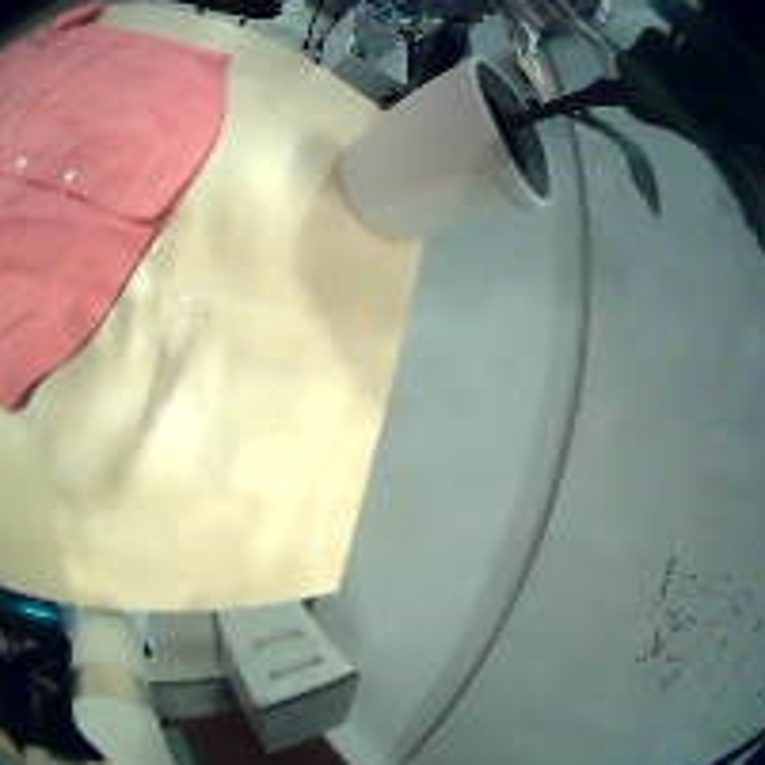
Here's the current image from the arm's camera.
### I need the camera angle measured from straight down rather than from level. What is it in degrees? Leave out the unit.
41

